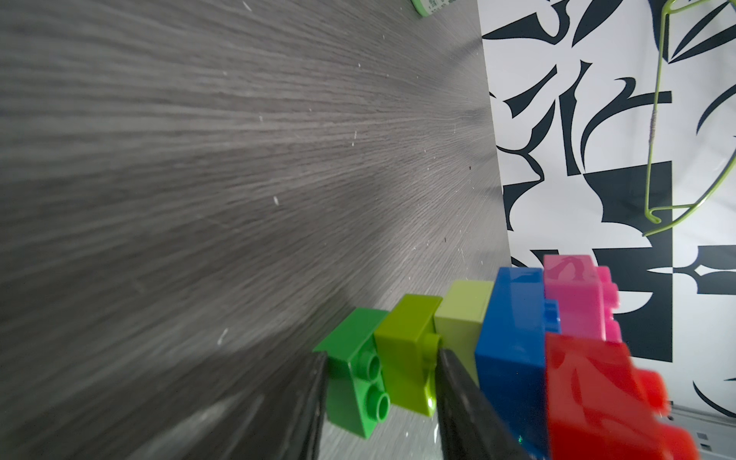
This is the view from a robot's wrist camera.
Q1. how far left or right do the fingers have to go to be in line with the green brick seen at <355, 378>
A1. Left by 0.5 cm

